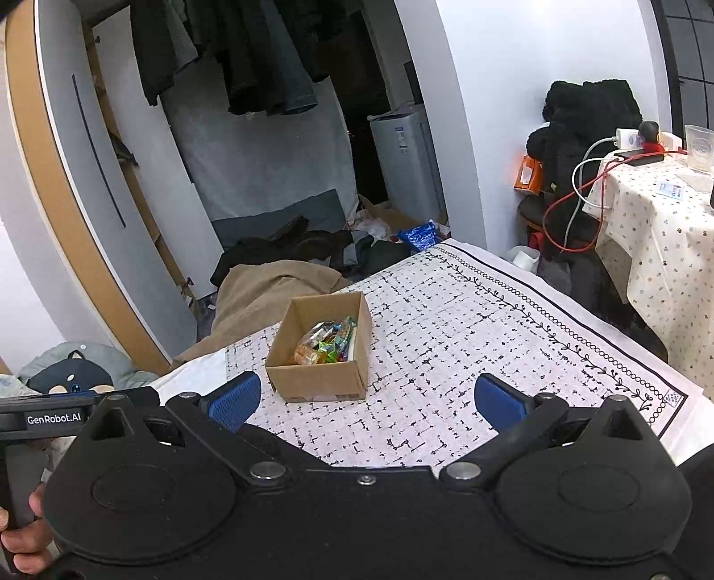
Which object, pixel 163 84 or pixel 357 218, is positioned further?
pixel 357 218

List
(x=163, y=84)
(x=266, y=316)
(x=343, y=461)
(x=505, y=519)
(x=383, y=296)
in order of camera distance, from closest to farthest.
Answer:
(x=505, y=519) → (x=343, y=461) → (x=383, y=296) → (x=266, y=316) → (x=163, y=84)

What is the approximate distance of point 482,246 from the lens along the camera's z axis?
1.21 m

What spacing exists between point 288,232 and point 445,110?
3.993 ft

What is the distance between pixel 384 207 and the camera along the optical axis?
221.5 centimetres

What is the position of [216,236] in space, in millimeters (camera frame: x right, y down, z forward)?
(-908, -342, 1862)

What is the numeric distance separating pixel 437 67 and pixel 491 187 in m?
0.47

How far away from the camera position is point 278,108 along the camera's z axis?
4.239 feet

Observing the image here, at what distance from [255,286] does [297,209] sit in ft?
3.74

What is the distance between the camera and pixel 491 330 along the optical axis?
56.9cm

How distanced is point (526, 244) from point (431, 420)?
2.972 ft

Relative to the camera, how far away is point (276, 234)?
6.398 feet

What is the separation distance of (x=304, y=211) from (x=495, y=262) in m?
1.63

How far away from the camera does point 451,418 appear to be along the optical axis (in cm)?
45.3

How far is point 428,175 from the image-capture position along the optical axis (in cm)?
155.9

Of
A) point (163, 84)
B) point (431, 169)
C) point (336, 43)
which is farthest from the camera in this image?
point (336, 43)

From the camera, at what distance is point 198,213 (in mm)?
1760

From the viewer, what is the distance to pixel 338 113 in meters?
1.96

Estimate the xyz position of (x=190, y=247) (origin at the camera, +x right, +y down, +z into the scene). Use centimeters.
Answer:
(-107.5, -27.9, 182.9)

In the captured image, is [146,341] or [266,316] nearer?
[266,316]

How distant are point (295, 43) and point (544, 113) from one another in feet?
3.51

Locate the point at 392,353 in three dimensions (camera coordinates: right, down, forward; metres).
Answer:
(0.049, 0.111, 0.606)

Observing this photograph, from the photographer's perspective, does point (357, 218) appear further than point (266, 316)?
Yes
